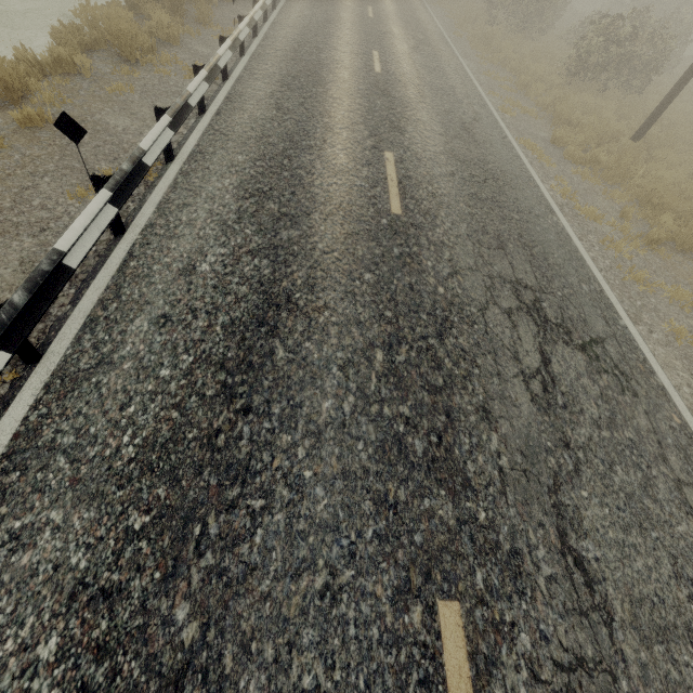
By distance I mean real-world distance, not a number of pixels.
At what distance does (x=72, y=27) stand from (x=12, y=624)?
444 inches

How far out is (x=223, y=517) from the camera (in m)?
2.69

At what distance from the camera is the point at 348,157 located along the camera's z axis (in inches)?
261

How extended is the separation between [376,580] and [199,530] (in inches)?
54.4

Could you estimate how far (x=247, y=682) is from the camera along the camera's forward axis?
2.16m

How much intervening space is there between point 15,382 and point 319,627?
3374 mm

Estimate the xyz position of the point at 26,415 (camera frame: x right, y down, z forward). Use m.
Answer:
(-2.72, 0.58, 2.95)

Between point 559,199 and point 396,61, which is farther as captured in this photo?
point 396,61

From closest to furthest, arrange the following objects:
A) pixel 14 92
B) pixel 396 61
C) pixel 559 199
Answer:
1. pixel 14 92
2. pixel 559 199
3. pixel 396 61

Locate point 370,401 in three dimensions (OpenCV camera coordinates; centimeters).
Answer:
(25, 56, 352)

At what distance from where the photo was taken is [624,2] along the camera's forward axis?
29750 mm

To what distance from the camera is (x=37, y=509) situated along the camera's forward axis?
8.37ft

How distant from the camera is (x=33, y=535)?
245 cm

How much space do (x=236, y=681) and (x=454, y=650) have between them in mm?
1468

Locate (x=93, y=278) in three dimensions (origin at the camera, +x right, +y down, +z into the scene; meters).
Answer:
(-2.90, -0.78, 3.97)

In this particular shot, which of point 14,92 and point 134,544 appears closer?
point 134,544

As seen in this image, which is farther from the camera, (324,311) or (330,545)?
(324,311)

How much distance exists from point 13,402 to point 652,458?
6.37 metres

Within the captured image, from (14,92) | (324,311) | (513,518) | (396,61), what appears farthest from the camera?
(396,61)

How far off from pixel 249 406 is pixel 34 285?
201cm

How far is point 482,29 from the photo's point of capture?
18469mm

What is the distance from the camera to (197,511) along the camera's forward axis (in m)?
2.68

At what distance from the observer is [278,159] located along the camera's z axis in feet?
20.2
